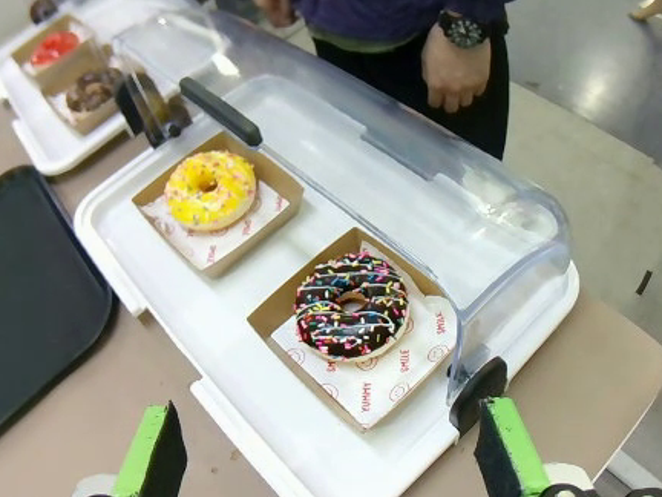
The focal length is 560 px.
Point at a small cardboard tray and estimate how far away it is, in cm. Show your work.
Location: (367, 388)
Endpoints: (303, 266), (421, 384)
Apparent span = √((421 − 303)² + (384 − 266)²) = 167 px
Real span ≈ 14.2 cm
Depth = focal length × real span / apparent span = 560 × 14.2 / 167 = 47.6 cm
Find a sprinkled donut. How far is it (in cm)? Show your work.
Location: (359, 276)
Endpoints: (294, 306), (408, 306)
Apparent span = 408 − 294 = 114 px
Real span ≈ 9.1 cm
Depth = focal length × real span / apparent span = 560 × 9.1 / 114 = 44.7 cm
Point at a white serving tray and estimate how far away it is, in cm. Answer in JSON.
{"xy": [339, 476], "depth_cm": 39.5}
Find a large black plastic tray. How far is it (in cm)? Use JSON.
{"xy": [5, 296], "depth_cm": 53.6}
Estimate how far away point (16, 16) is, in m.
2.426
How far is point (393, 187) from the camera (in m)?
0.343
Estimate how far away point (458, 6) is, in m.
0.616
